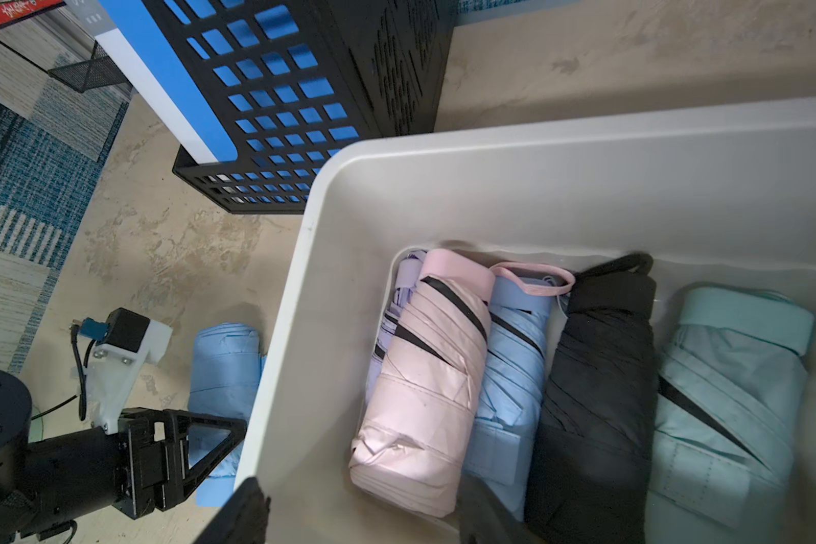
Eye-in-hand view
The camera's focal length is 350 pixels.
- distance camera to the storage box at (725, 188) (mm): 164
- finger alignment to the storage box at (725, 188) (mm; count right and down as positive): [173, -61]
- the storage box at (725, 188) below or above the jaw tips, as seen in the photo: above
